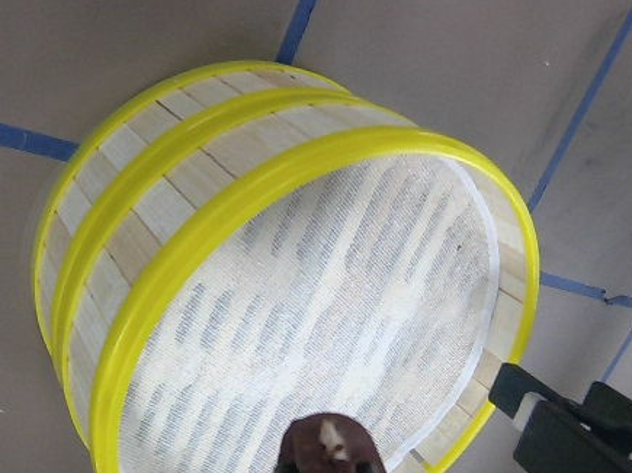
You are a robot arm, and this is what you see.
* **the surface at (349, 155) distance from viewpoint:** 0.25 m
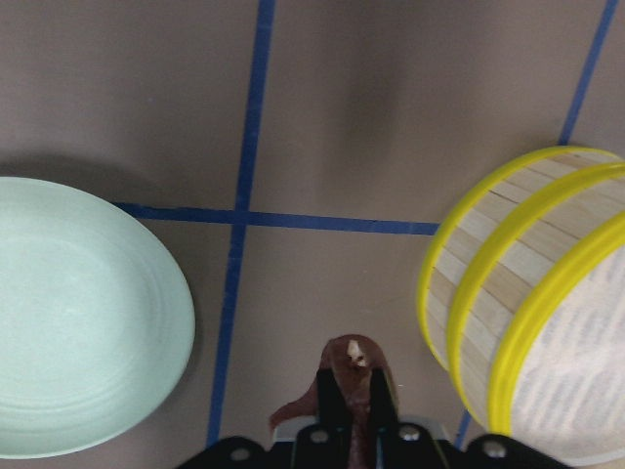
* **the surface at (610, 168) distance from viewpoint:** 0.31 m
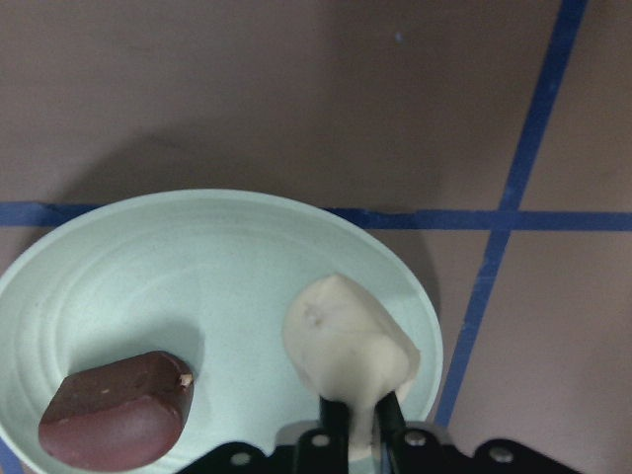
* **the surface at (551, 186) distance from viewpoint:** 0.22 m
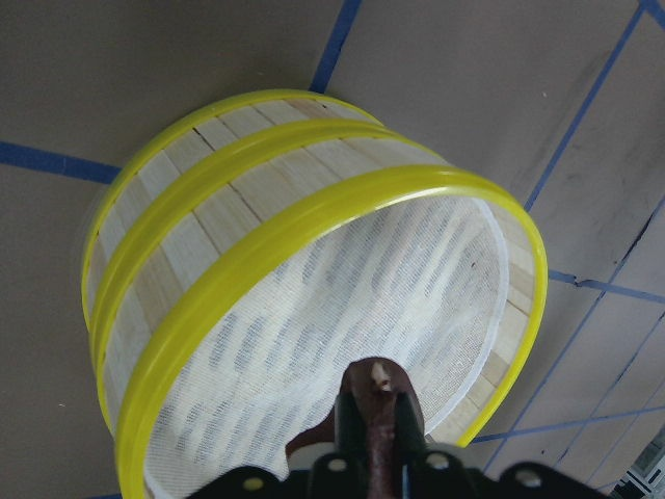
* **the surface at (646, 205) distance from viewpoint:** 0.54 m
